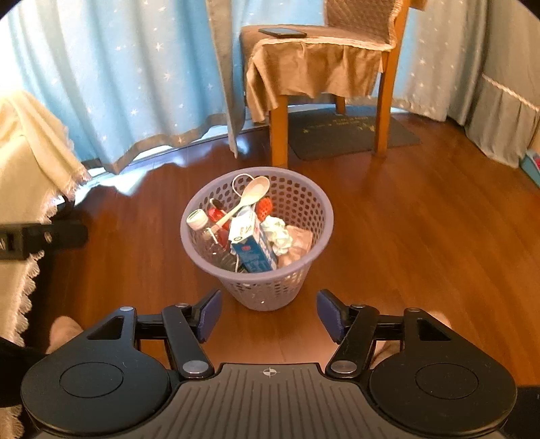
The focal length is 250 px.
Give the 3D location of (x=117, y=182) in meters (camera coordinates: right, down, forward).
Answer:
(-0.562, -0.195, 0.851)

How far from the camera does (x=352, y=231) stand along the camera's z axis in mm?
624

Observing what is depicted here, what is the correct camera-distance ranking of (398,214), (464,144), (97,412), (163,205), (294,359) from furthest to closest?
(464,144)
(163,205)
(398,214)
(294,359)
(97,412)

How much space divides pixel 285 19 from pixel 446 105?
0.891 m

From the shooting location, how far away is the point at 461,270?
0.515 metres

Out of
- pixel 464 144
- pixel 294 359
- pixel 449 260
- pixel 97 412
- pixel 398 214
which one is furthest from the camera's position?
pixel 464 144

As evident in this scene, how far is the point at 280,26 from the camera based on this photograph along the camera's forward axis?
60.7cm

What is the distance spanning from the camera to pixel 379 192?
0.705 m

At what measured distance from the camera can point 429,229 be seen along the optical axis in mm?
606

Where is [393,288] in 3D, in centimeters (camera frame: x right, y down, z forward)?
(30.9, 13.2, 51.7)

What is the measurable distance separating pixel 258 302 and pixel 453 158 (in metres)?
0.997

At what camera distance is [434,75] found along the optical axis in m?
0.799

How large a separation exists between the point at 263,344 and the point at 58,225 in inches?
28.63

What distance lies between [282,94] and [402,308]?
582 mm

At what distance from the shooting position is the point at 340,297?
519mm

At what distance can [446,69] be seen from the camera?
2.482 ft

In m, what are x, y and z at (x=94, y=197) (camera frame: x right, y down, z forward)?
(-0.658, -0.137, 0.818)

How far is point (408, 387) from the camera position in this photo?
0.042 meters

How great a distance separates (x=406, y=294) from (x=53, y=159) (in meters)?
1.074

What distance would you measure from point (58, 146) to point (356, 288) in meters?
0.965

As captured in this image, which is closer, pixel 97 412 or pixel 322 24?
pixel 97 412

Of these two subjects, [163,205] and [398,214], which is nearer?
[398,214]

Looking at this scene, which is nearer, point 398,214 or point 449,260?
point 449,260
